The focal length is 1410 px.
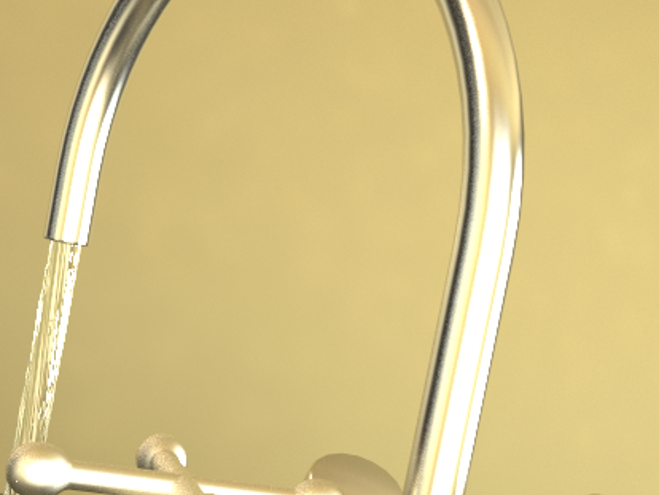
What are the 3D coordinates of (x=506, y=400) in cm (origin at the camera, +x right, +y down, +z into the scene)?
(51, 44, 405)

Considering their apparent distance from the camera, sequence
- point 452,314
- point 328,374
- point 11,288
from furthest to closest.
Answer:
1. point 328,374
2. point 11,288
3. point 452,314

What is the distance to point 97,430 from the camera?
375 centimetres

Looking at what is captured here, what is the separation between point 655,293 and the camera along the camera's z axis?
4.16 m

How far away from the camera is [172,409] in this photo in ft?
12.5

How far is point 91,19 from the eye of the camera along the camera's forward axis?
3.67m

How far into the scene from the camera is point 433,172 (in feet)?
12.9

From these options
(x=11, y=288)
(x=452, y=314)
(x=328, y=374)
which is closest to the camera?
(x=452, y=314)

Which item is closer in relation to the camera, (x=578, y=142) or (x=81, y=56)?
(x=81, y=56)

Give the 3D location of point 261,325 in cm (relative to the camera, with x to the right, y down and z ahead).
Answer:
(-18, 21, 384)

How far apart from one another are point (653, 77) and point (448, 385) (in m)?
3.82

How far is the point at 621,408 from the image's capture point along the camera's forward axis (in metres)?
4.15

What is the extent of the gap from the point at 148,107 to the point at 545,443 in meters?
1.48

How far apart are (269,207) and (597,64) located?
1.04 metres

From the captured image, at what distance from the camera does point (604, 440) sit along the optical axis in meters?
4.15

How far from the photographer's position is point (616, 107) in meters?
4.08

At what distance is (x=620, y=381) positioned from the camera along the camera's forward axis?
415 centimetres

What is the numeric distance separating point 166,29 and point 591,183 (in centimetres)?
128

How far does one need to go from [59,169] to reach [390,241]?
3317 millimetres

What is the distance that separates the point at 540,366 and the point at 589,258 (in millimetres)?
349

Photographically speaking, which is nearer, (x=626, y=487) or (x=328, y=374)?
(x=328, y=374)

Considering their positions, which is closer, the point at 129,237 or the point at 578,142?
the point at 129,237

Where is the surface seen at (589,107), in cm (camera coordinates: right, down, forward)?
(75, -40, 405)
